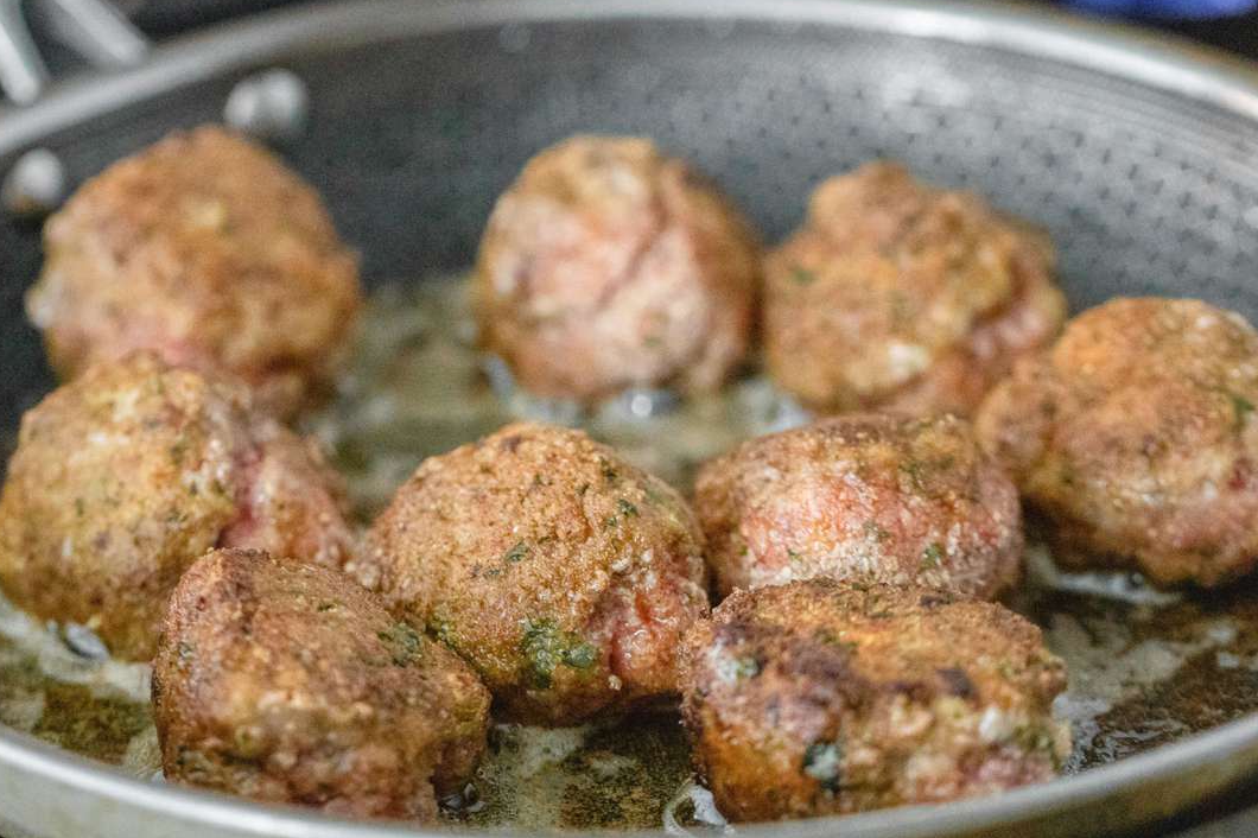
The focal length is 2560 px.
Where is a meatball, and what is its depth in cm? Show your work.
Position in the image: (864, 698)
Endpoints: (682, 702), (1063, 684)
Apparent span = √((1063 - 682)² + (702 - 684)²) = 381 px
Real span ≈ 5.0 cm
Depth = focal length × real span / apparent span = 2560 × 5.0 / 381 = 33.6 cm
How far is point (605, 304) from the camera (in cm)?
44.6
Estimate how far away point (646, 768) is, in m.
0.376
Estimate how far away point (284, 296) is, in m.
0.443
